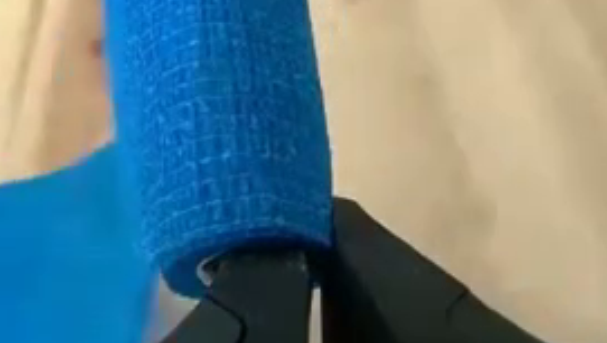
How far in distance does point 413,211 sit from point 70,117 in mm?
181

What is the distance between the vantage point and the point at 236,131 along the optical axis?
101mm

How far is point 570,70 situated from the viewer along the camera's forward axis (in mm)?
415

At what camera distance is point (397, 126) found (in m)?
0.382

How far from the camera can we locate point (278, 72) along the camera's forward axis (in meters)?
0.107

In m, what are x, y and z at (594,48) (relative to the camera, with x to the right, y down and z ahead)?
(0.166, -0.071, 0.427)

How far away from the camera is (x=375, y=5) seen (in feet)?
1.431

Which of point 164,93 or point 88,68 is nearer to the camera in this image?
point 164,93

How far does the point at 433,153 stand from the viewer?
1.224 feet

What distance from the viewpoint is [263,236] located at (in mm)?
92

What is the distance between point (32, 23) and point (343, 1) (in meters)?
0.187

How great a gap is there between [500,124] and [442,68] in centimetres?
4.6

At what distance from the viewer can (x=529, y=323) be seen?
0.324 m

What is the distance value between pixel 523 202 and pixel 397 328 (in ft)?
1.006

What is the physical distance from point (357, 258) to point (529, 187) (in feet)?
0.982

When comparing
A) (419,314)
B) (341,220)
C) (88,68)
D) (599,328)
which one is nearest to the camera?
(419,314)

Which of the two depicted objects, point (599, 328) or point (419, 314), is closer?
point (419, 314)

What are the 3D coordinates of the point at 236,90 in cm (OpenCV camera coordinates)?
(-1.0, -1.2, 10.3)

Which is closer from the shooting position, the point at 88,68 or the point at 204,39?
the point at 204,39

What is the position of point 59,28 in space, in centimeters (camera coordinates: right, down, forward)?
(-14.5, -8.5, 41.3)

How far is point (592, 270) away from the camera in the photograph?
34.1 centimetres

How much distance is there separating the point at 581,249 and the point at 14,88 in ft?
0.973

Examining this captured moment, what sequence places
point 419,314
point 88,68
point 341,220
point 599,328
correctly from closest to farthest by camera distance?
point 419,314, point 341,220, point 599,328, point 88,68
